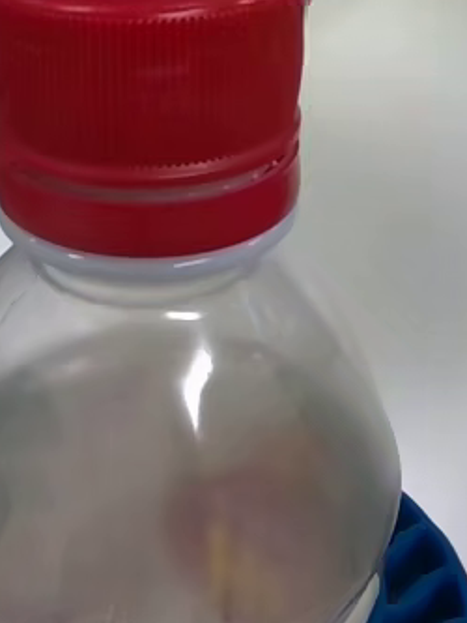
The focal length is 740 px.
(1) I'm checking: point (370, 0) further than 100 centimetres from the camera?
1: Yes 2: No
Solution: 2
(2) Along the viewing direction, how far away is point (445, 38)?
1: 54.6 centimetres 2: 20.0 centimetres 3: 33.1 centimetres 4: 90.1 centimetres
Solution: 1
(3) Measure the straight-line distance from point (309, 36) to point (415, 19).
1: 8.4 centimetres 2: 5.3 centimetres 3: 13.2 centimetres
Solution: 1
